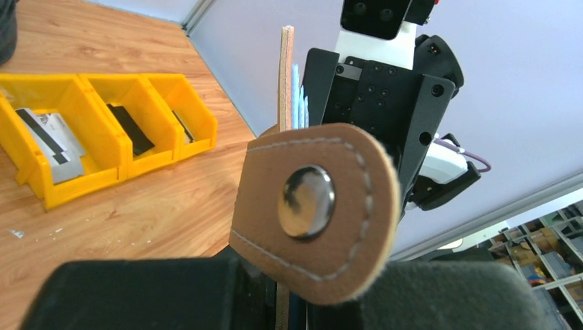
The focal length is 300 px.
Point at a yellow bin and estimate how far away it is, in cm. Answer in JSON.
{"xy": [53, 93], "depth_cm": 46.2}
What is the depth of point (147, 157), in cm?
52.5
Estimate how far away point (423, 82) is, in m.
0.189
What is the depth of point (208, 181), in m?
0.672
